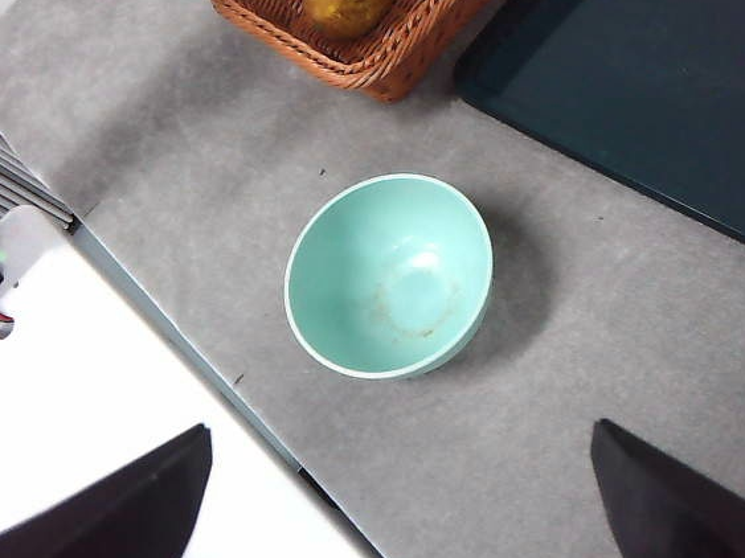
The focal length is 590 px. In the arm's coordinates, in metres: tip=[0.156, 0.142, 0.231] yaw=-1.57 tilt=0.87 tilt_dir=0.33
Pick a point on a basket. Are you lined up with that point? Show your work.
Basket: pixel (381, 64)
Spot straight below the gripper: (549, 524)
Error right in the picture ≈ -0.067 m
Error up in the picture ≈ 0.264 m
Picture right, in the arm's axes = (cos(yaw), sin(yaw)) = (cos(-1.57), sin(-1.57)) = (0.001, -1.000)
Picture up, in the arm's axes = (-sin(yaw), cos(yaw)) = (1.000, 0.001)
Move = error right * picture right + error up * picture up = -0.067 * (0.001, -1.000) + 0.264 * (1.000, 0.001) = (0.264, 0.067) m
Goal = tip + move = (0.156, 0.142) + (0.264, 0.067) = (0.420, 0.209) m
Distance to move = sqrt(0.264^2 + 0.067^2) = 0.272 m
Lined up (within 0.02 m)? 0.272 >= 0.02, so no
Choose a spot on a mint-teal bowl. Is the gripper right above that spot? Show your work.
Mint-teal bowl: pixel (389, 265)
Spot straight below the gripper: (549, 524)
Error right in the picture ≈ -0.083 m
Error up in the picture ≈ 0.155 m
Picture right, in the arm's axes = (cos(yaw), sin(yaw)) = (cos(-1.57), sin(-1.57)) = (0.001, -1.000)
Picture up, in the arm's axes = (-sin(yaw), cos(yaw)) = (1.000, 0.001)
Move = error right * picture right + error up * picture up = -0.083 * (0.001, -1.000) + 0.155 * (1.000, 0.001) = (0.155, 0.083) m
Goal = tip + move = (0.156, 0.142) + (0.155, 0.083) = (0.311, 0.225) m
Distance to move = sqrt(0.155^2 + 0.083^2) = 0.176 m
Lined up (within 0.02 m)? 0.176 >= 0.02, so no
